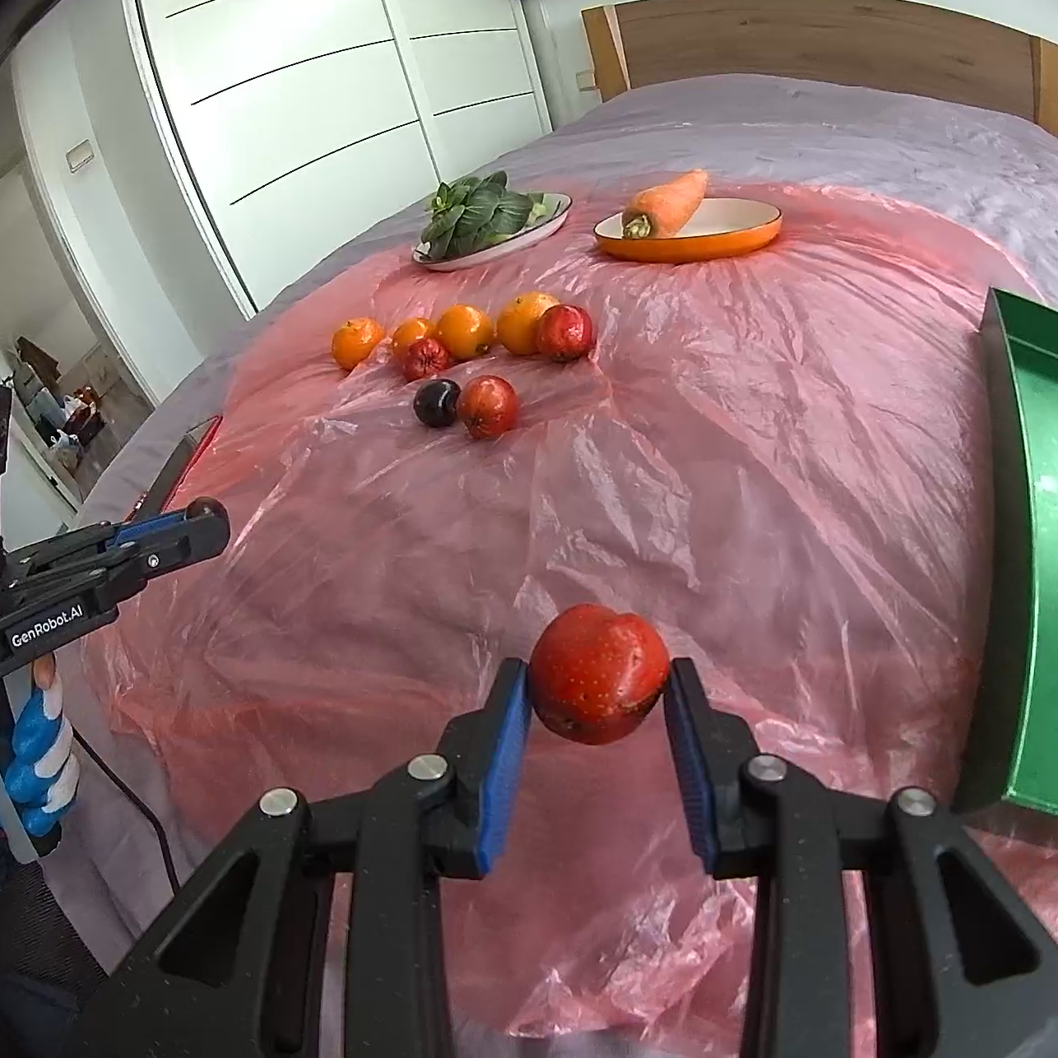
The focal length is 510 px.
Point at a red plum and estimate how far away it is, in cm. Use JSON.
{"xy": [599, 686], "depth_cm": 10.5}
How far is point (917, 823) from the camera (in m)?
0.057
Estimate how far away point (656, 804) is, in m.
0.119
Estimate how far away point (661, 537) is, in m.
0.178
